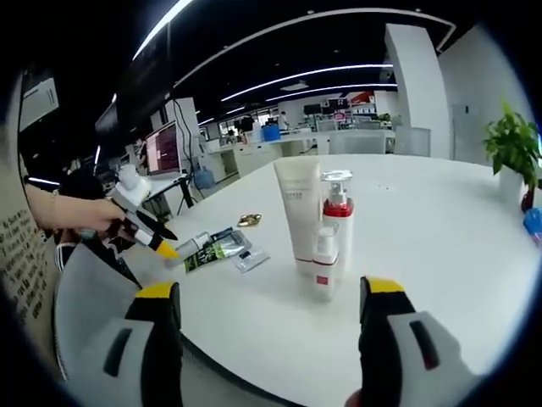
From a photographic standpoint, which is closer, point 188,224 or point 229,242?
point 229,242

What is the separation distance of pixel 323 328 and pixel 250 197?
0.528 m

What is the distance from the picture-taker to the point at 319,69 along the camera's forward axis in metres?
3.556

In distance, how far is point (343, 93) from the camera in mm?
4654

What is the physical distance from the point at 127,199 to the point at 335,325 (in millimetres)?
385

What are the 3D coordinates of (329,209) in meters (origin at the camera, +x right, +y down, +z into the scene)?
(0.073, 0.008, 0.209)

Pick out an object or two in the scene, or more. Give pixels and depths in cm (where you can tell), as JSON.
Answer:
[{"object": "small white bottle", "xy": [323, 258], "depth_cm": 18.6}, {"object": "white table", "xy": [441, 228]}, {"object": "tall white tube", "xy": [297, 211], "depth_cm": 23.5}, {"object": "red band", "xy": [339, 209]}]

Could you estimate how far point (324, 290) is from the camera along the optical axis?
0.205 m

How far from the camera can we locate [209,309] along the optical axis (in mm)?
238

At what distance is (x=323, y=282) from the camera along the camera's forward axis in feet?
0.656

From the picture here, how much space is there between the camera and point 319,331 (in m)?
0.178

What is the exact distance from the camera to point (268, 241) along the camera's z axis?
38.8 centimetres

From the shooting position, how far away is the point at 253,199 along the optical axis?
634 millimetres

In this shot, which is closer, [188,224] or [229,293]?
[229,293]

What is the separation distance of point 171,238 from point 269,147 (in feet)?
8.429

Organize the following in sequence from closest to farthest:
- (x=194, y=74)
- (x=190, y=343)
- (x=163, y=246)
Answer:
(x=190, y=343) → (x=163, y=246) → (x=194, y=74)

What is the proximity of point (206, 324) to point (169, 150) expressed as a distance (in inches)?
27.09

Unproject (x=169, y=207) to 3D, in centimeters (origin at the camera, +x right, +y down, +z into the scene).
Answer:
(-121.9, 5.4, 194.4)
